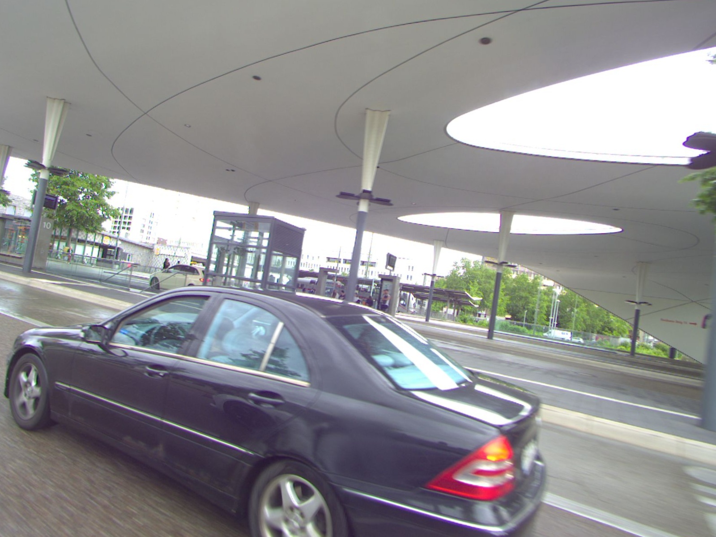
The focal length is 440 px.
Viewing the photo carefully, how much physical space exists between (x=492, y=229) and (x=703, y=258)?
1228 centimetres

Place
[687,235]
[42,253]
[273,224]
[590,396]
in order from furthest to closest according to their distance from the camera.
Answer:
1. [687,235]
2. [42,253]
3. [273,224]
4. [590,396]

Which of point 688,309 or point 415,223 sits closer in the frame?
point 415,223

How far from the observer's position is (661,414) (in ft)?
25.8

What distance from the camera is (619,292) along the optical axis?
4188 centimetres

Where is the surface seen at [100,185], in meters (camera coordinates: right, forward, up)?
(-26.55, 44.26, 8.25)

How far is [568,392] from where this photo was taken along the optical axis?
28.1 feet

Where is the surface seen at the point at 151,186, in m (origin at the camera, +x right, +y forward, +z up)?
(-15.56, 32.35, 5.93)

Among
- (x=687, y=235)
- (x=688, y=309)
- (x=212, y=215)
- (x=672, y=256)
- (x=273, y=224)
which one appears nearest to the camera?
(x=273, y=224)

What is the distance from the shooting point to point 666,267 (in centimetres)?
3277

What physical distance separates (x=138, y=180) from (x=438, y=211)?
69.3 ft

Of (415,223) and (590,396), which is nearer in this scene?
(590,396)

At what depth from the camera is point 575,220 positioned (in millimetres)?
25403

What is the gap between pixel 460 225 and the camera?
3378 cm

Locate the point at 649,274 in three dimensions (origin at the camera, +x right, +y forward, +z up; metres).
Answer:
(20.28, 32.20, -0.42)

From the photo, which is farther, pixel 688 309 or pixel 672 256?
pixel 688 309

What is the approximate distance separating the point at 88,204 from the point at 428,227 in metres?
33.6

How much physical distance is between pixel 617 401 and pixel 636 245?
76.4 ft

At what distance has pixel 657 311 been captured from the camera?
40.5m

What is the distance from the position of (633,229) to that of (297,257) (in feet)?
66.3

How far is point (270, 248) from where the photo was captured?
46.2 feet

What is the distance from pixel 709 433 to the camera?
6.68 meters

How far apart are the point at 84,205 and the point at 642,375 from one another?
152 feet
